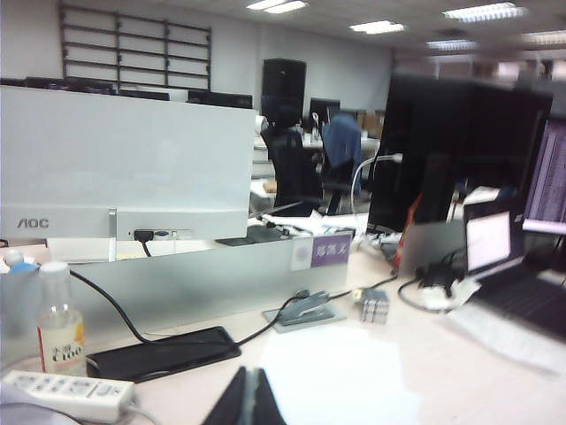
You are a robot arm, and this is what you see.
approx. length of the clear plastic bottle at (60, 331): 7 inches.
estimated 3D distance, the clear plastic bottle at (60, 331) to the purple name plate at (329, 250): 24 inches.
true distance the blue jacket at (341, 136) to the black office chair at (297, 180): 61 inches.
